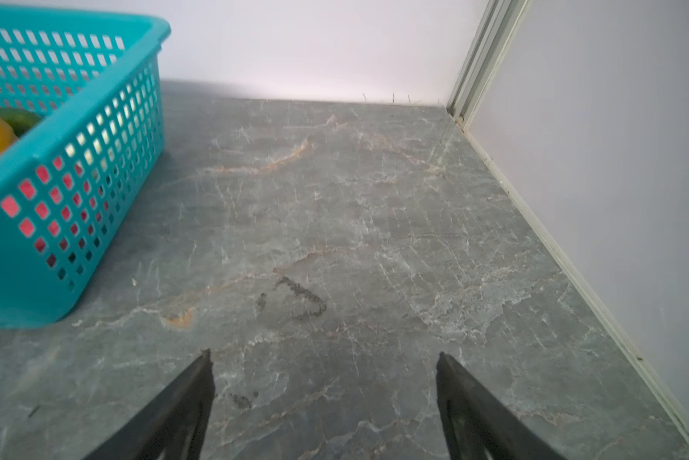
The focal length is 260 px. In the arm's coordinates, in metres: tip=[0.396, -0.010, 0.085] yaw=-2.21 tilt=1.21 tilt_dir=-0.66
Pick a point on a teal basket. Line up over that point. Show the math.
Teal basket: at (65, 64)
Going straight down, the gripper lands at: (315, 409)
Offset right in the picture ≈ -0.244 m
Offset up in the picture ≈ 0.244 m
Picture right, in the arm's axes = (cos(yaw), sin(yaw)) = (cos(-2.21), sin(-2.21)) = (-0.597, -0.803)
Picture up, in the arm's axes = (-sin(yaw), cos(yaw)) = (0.803, -0.597)
Move = offset right * picture right + offset up * picture up = -0.244 * (-0.597, -0.803) + 0.244 * (0.803, -0.597) = (0.342, 0.050) m
Goal = tip + move = (0.396, -0.010) + (0.342, 0.050) = (0.738, 0.040) m
Length of the move = sqrt(0.342^2 + 0.050^2) = 0.346 m
Lined up before the move (within 0.02 m)? 0.346 >= 0.02, so no
